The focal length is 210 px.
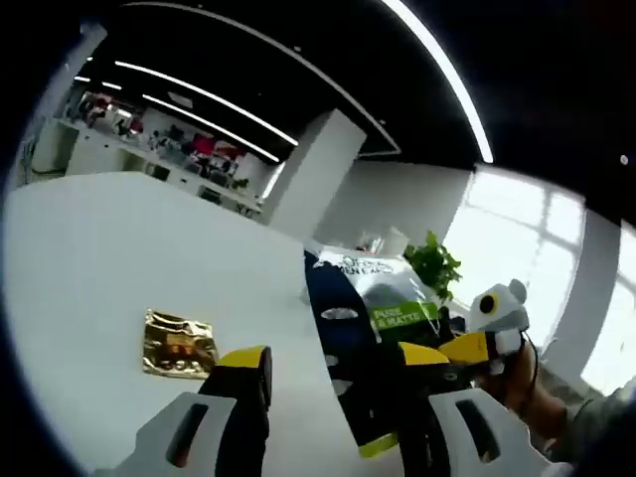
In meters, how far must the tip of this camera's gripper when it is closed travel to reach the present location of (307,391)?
0.080

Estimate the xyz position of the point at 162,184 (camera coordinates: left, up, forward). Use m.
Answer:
(0.697, 0.280, 0.651)

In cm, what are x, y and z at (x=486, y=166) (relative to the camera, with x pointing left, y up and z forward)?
(-206.8, 110.4, 201.5)

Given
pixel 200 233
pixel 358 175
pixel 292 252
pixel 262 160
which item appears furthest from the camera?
pixel 262 160

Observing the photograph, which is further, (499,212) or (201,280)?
(499,212)

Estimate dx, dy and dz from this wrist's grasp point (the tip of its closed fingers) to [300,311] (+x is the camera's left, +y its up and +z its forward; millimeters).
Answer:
(41, -45, 195)

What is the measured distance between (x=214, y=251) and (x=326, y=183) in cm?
267.0

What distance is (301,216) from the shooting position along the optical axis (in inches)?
111.07

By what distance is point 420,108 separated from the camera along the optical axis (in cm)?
194.1

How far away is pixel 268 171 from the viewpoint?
4827 mm

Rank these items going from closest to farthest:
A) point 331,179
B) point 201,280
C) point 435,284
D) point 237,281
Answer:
point 201,280, point 237,281, point 435,284, point 331,179

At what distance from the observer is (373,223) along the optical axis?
10.108 feet

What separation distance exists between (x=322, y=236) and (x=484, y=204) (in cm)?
269.9

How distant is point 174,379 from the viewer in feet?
0.301

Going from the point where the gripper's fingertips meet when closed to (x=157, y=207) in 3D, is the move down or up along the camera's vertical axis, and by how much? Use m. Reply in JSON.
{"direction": "up", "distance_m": 0.155}

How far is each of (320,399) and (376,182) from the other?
3.536m

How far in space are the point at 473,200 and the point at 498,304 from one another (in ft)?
8.451

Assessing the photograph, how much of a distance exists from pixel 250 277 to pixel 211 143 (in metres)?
4.898

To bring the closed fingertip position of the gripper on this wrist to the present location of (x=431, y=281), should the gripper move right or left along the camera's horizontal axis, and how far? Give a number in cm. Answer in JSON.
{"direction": "right", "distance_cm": 48.6}

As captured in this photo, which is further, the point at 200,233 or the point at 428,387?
the point at 200,233

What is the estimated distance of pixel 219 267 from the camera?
0.993 ft

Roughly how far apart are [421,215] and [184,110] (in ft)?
17.720

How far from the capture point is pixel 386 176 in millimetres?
3235

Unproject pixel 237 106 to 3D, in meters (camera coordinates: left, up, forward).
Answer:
(1.896, 2.996, 3.327)

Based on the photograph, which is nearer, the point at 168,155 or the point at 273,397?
the point at 273,397

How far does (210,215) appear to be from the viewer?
0.623 m

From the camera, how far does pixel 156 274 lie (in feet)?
0.588
